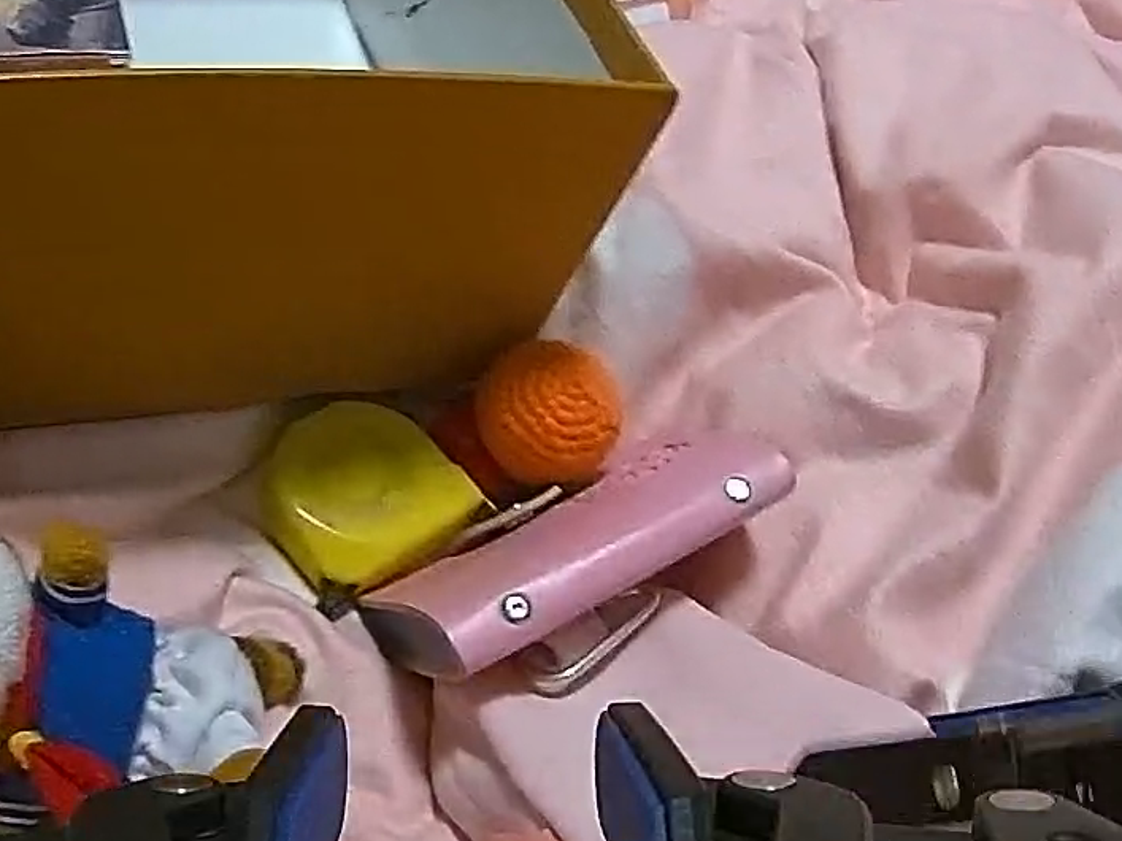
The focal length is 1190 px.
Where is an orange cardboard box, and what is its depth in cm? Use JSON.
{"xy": [24, 249], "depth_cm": 24.5}
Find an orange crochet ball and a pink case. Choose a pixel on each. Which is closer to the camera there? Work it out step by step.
Orange crochet ball: at (548, 408), depth ≈ 33.2 cm
Pink case: at (595, 559), depth ≈ 28.6 cm
Depths: 28.6 < 33.2
Answer: pink case
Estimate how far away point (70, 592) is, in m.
0.23
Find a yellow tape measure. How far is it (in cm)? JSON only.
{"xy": [364, 494], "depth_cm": 32.6}
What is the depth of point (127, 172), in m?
0.24
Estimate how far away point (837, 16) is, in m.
0.42
